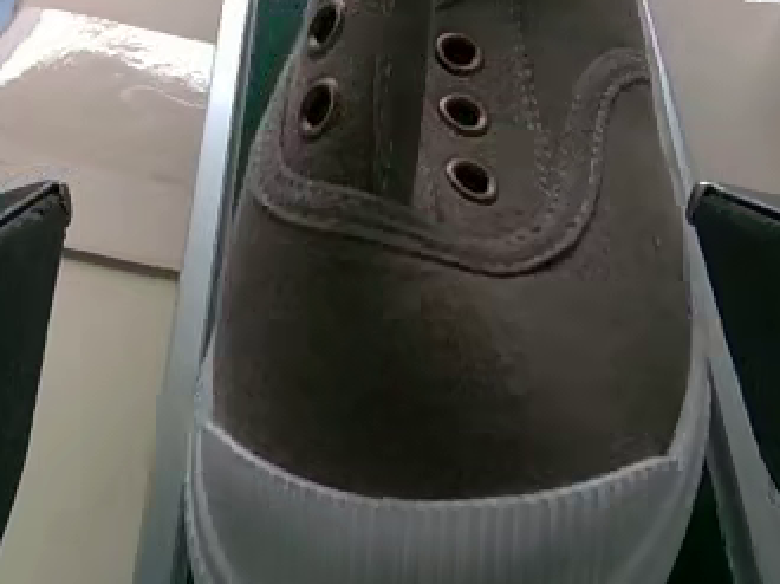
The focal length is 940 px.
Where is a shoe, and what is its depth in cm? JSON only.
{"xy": [457, 403], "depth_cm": 9.9}
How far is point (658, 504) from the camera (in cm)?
9.6
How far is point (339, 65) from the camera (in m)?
0.118
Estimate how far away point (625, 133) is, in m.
0.127
